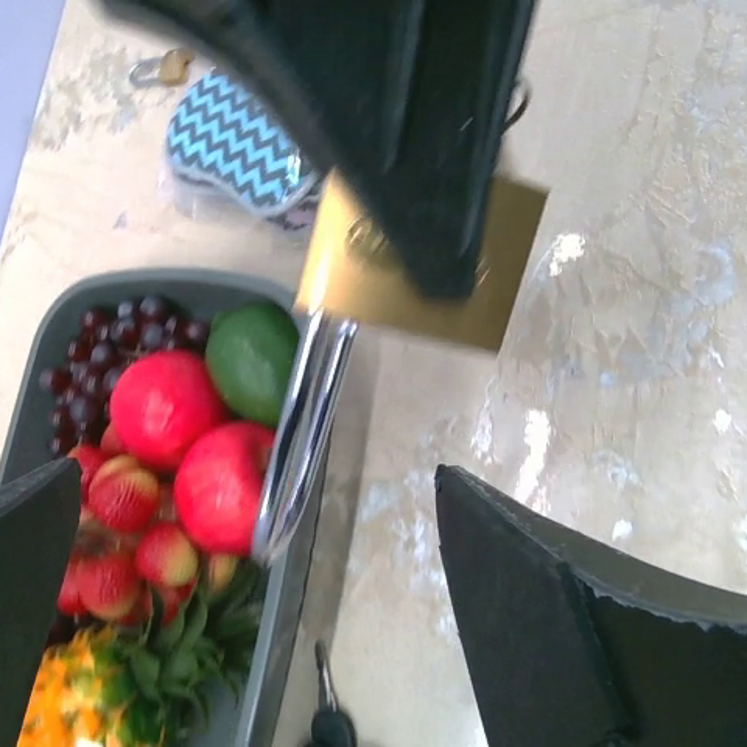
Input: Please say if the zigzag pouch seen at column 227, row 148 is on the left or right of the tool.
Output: Left, no doubt.
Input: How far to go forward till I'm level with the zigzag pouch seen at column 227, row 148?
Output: 31.0 centimetres.
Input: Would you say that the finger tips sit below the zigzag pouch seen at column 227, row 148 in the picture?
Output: Yes.
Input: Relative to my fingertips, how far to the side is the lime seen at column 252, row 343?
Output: Roughly 1.2 centimetres to the left for the lime seen at column 252, row 343.
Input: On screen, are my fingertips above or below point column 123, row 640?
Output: The fingertips appear above point column 123, row 640 in the 2D image.
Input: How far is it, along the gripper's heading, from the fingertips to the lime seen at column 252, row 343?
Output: About 17.3 centimetres.
